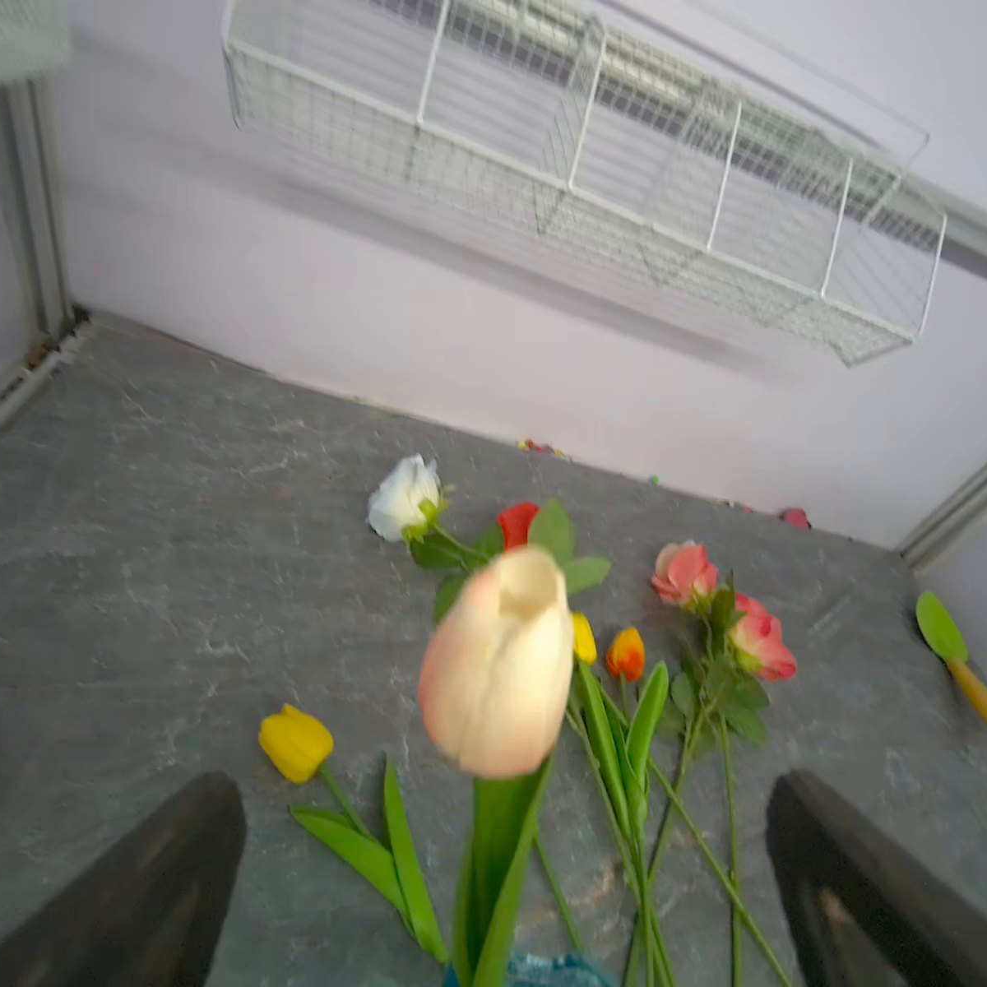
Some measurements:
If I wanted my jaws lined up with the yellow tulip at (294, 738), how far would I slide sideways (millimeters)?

Left: 125 millimeters

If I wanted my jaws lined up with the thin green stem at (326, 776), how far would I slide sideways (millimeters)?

Left: 107 millimeters

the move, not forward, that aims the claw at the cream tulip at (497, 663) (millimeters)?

Right: 0 millimeters, up: 13 millimeters

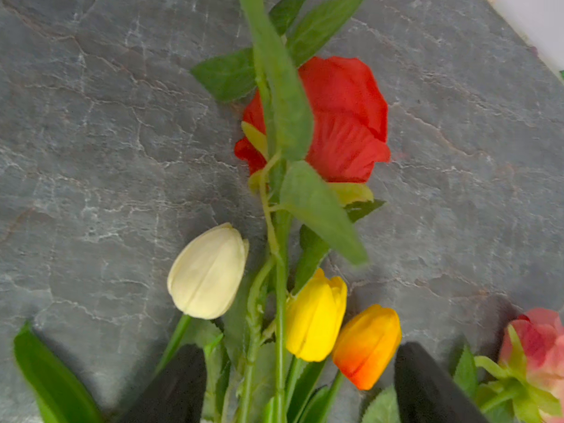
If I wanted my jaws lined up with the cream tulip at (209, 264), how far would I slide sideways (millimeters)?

Left: 40 millimeters

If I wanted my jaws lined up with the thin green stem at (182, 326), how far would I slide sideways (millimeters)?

Left: 57 millimeters

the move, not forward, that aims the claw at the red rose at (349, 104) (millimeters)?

Right: 26 millimeters, up: 51 millimeters

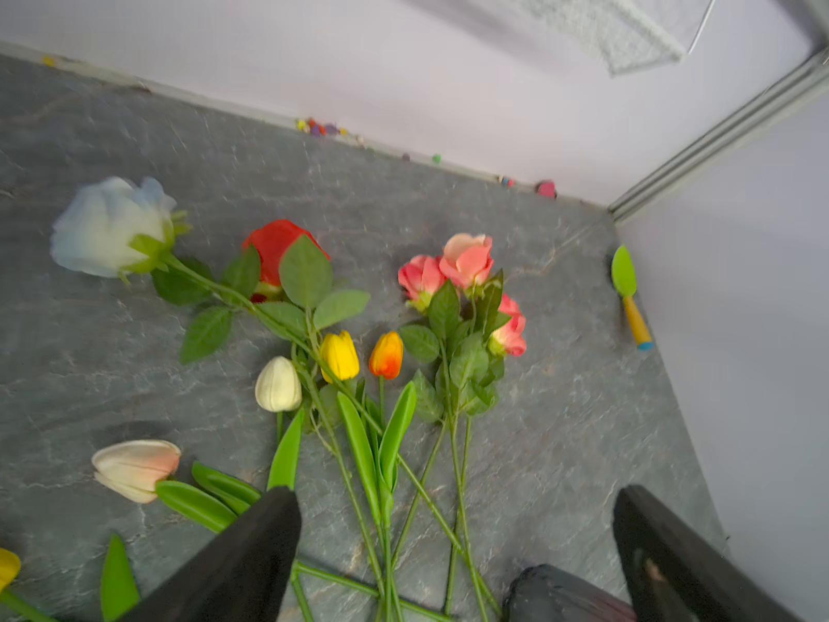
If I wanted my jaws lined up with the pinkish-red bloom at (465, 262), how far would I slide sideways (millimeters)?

Right: 17 millimeters

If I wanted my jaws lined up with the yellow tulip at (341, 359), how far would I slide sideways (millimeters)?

Left: 103 millimeters

